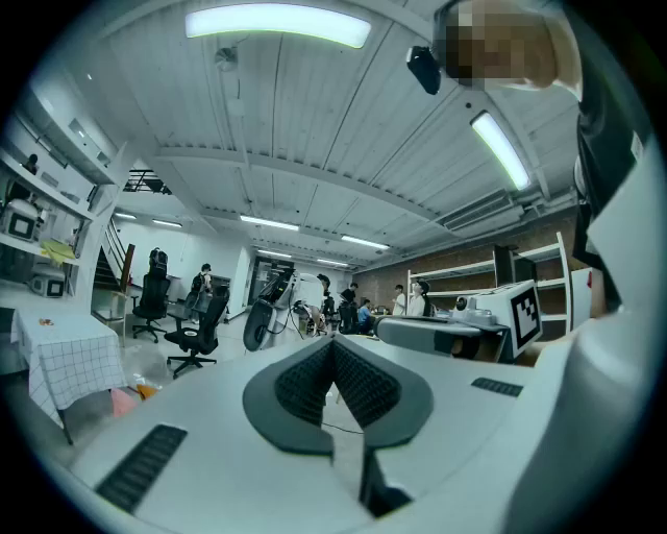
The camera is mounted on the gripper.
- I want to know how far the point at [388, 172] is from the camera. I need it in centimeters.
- 195.9 cm
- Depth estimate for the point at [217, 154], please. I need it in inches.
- 62.6 in
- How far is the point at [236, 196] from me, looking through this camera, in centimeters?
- 280.0 cm
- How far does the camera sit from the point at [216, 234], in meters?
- 4.214 m
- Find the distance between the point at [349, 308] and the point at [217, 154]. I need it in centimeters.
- 404.5 cm
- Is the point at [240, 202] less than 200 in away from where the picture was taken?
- yep
